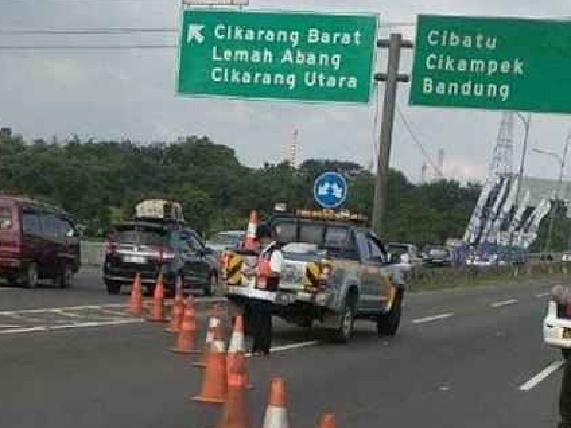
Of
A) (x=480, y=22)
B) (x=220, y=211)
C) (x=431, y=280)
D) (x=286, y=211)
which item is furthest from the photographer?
(x=220, y=211)

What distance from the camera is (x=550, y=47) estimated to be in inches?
974

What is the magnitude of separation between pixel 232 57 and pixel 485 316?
9.16m

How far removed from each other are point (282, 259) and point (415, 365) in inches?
97.4

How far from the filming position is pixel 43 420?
30.4 ft

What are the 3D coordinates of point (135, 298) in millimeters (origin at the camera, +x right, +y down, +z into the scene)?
(-2916, 1634, 21093)

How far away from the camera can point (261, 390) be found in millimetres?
11757

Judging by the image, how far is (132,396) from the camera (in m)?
10.9

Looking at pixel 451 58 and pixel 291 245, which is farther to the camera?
pixel 451 58

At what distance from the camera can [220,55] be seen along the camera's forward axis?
2603cm

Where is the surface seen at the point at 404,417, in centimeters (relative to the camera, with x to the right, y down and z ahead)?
(118, 203, 1080)

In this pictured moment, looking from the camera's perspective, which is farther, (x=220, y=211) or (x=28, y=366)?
(x=220, y=211)

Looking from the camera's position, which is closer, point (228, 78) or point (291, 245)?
point (291, 245)

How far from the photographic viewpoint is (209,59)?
26055 mm

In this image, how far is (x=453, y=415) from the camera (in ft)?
36.7

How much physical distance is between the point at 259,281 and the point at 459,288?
32458 millimetres

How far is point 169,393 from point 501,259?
65.7m

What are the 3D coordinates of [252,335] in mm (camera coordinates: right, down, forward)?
(-508, 1877, 16748)

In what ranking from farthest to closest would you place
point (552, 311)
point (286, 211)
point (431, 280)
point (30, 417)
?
point (431, 280) > point (286, 211) > point (552, 311) > point (30, 417)

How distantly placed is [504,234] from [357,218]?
5920 cm

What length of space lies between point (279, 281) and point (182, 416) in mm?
6095

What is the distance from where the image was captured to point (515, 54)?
24951 millimetres

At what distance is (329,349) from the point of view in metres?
16.9
